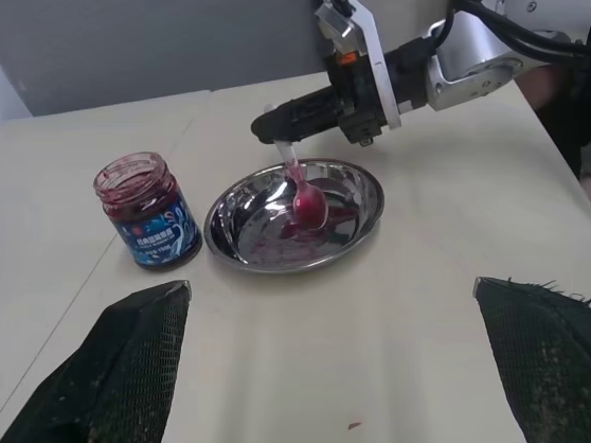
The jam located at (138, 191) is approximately 5.4 cm in width.
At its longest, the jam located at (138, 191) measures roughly 8.8 cm.
